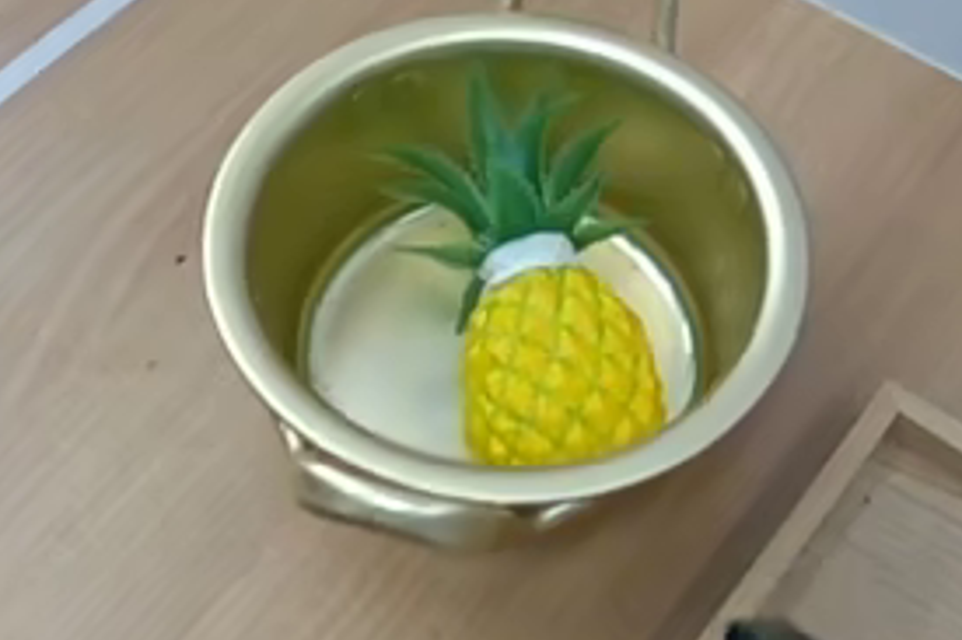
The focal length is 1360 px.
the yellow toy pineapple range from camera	14 in
